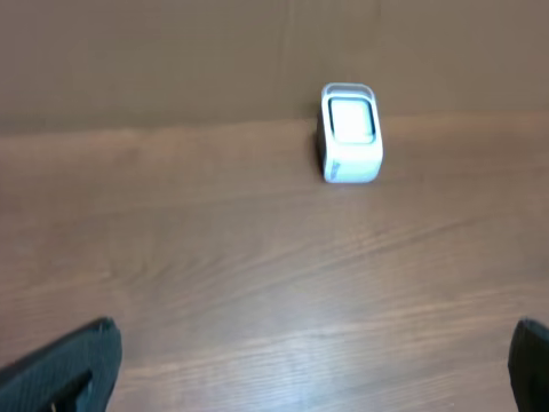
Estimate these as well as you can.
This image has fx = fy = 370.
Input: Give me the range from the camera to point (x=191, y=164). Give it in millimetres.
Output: 590 mm
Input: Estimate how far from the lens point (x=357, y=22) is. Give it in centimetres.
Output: 56.2 cm
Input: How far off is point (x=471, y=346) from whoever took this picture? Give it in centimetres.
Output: 44.3 cm
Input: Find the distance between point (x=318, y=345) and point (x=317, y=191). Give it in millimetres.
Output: 235 mm
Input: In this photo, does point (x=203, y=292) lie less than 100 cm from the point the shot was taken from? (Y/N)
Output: Y
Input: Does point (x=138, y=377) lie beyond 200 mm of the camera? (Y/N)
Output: Y
